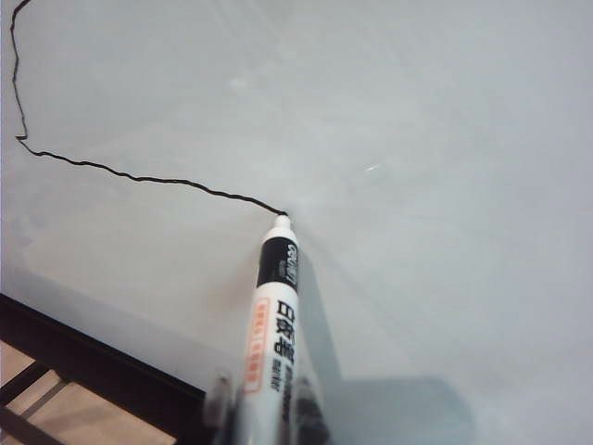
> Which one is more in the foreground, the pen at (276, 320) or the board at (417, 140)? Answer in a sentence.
Comparing the pen at (276, 320) with the board at (417, 140), the nearer to the camera is the pen.
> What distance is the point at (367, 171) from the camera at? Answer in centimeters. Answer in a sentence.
Looking through the camera, the point at (367, 171) is about 15.8 centimeters away.
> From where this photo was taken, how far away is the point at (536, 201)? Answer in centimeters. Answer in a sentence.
Looking through the camera, the point at (536, 201) is about 13.5 centimeters away.
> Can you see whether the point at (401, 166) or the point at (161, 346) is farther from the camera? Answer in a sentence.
In terms of distance to the camera, between the point at (401, 166) and the point at (161, 346) the larger belongs to the point at (161, 346).
